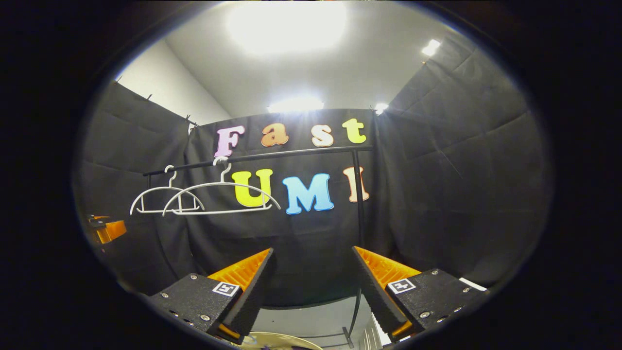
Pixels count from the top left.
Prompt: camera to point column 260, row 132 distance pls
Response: 122.3 centimetres.

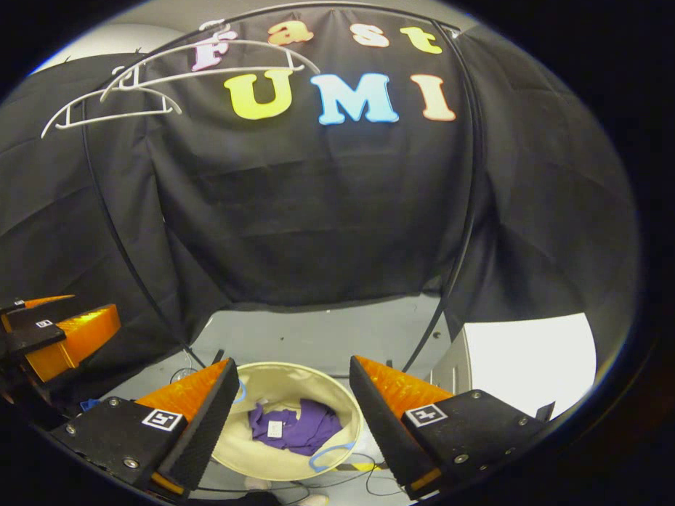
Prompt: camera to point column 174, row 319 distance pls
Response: 98.6 centimetres.

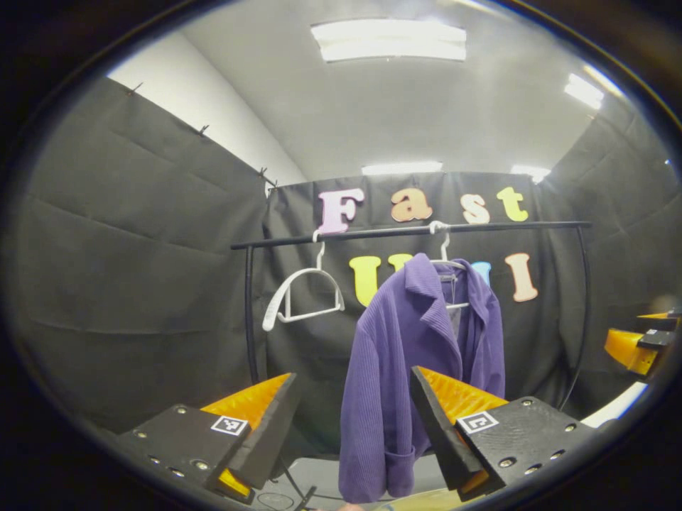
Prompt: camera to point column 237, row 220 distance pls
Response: 122.1 centimetres.

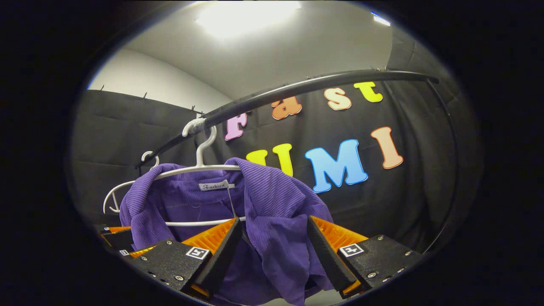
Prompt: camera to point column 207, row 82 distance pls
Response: 215.2 centimetres.

